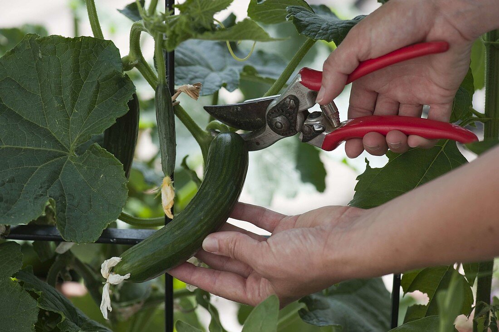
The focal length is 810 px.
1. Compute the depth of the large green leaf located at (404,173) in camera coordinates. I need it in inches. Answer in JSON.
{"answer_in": 26.2}
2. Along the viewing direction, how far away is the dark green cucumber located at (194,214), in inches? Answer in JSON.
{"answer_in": 24.3}
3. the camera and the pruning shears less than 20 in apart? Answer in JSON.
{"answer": false}
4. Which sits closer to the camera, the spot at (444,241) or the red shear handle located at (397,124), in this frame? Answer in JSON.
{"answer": "spot at (444,241)"}
